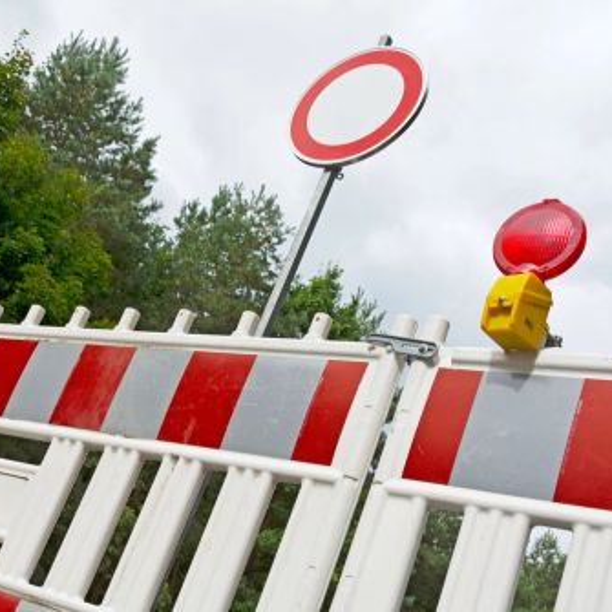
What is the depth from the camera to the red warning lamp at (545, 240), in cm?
258.6
